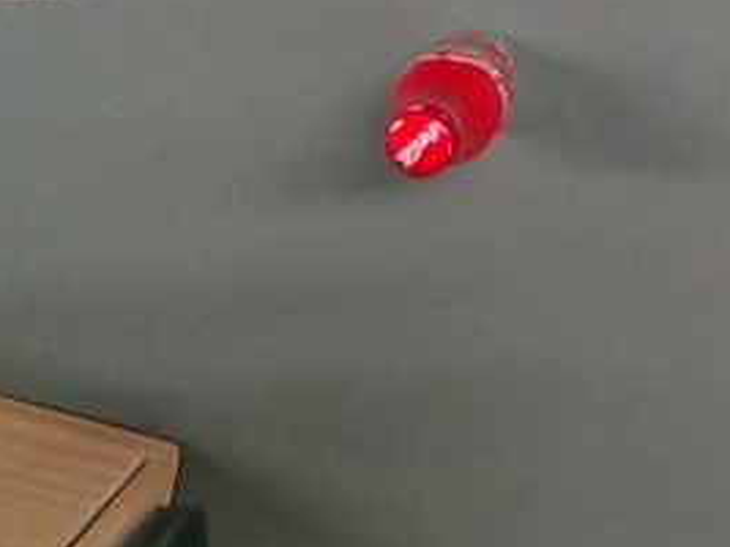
Point to a bottle, then give the depth in inches.
=> (444, 110), 18.0 in
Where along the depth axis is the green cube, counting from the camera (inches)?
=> Not in the image
